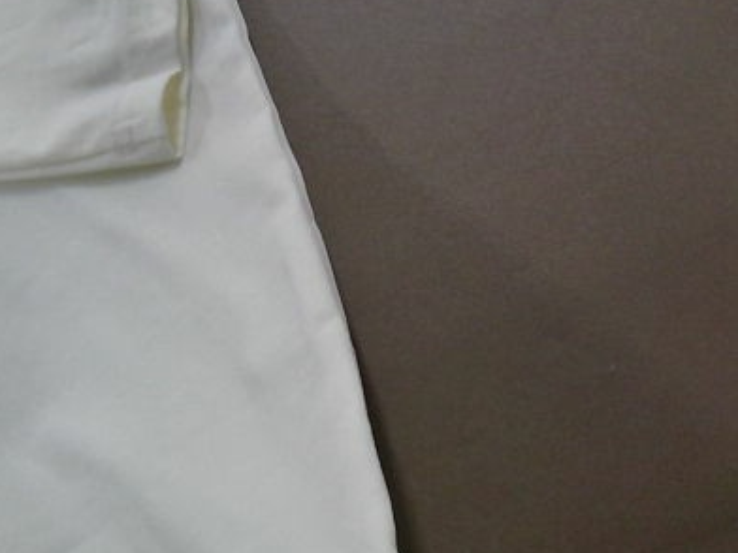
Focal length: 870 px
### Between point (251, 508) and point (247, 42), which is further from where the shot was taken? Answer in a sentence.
Comparing point (247, 42) with point (251, 508), the object at greater depth is point (247, 42).

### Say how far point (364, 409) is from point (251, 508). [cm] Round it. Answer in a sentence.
The distance of point (364, 409) from point (251, 508) is about 4 cm.

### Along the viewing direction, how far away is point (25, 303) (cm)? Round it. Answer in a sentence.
Point (25, 303) sits 29 cm from the camera.

